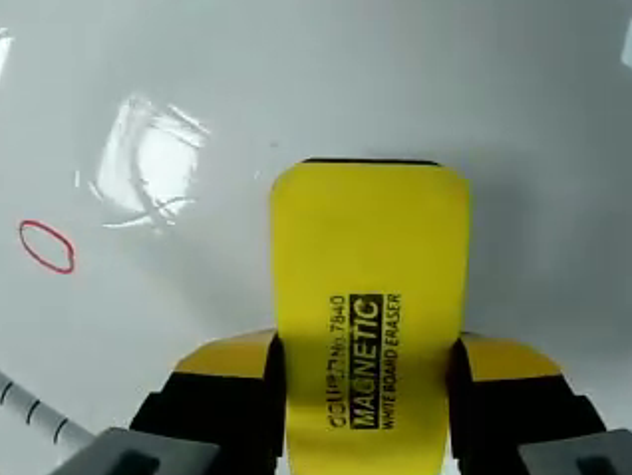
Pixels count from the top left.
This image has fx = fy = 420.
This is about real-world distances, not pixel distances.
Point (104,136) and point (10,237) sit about 9 cm from each other.
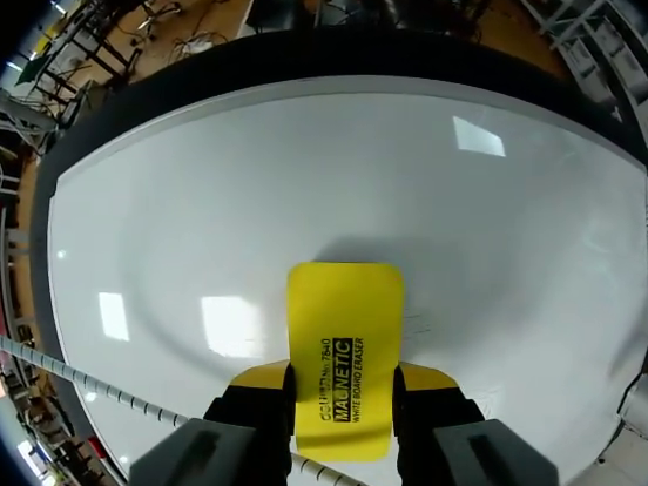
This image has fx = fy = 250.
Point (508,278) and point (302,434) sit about 15 cm from each other.
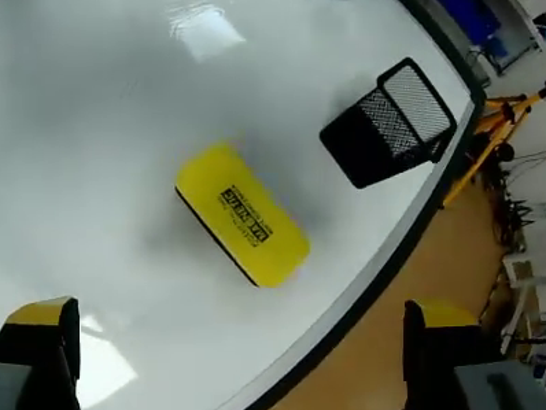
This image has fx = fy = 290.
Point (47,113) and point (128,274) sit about 16 cm from each other.
